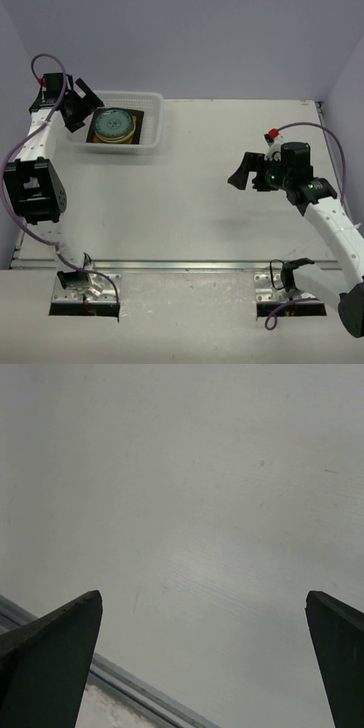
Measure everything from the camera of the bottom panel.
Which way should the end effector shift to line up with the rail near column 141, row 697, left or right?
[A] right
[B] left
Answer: B
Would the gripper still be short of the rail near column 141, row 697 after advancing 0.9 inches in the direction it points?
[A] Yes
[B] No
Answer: A
